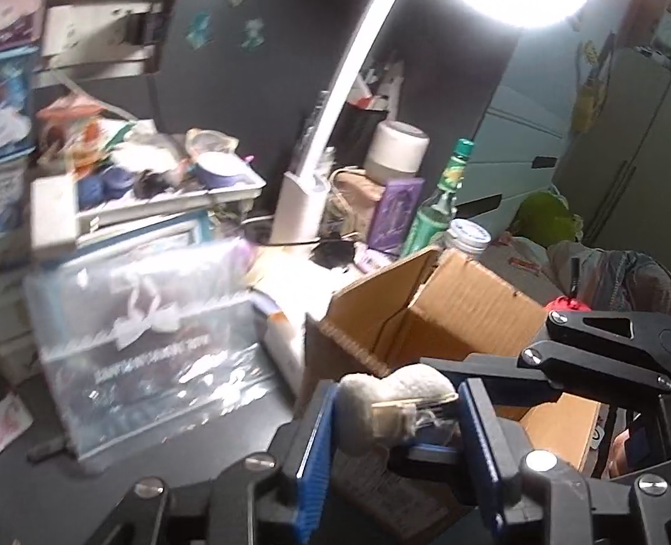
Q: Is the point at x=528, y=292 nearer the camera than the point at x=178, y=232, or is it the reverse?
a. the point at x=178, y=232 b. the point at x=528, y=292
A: a. the point at x=178, y=232
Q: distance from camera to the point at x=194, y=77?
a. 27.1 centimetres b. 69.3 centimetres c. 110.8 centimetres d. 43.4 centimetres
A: d. 43.4 centimetres
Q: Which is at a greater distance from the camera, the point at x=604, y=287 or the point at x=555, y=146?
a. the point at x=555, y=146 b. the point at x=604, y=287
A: a. the point at x=555, y=146
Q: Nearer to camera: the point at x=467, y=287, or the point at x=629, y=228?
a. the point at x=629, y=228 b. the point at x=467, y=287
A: b. the point at x=467, y=287
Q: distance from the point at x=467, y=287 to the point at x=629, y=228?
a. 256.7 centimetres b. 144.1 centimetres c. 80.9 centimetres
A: a. 256.7 centimetres
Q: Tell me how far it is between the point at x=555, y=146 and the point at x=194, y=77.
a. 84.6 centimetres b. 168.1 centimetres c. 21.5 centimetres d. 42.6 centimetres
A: b. 168.1 centimetres
